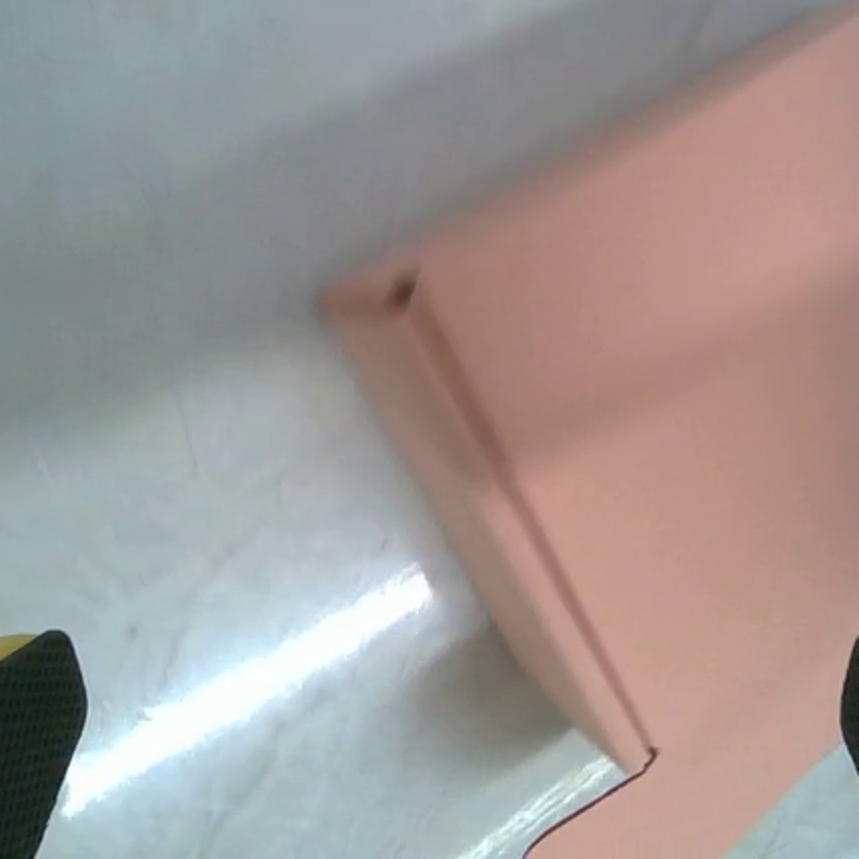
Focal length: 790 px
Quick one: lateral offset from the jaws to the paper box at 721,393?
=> For the paper box at 721,393: 1.9 in to the right.
